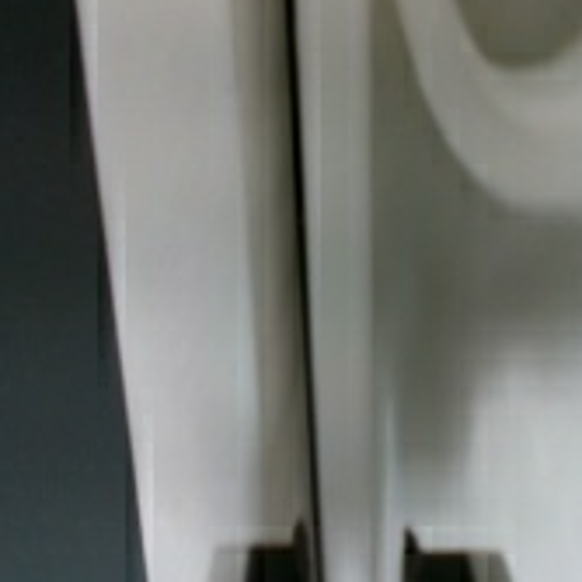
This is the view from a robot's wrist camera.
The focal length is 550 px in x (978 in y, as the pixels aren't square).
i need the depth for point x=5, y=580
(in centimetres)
13.8 cm
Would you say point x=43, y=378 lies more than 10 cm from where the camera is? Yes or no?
Yes
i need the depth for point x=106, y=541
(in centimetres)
12.8 cm
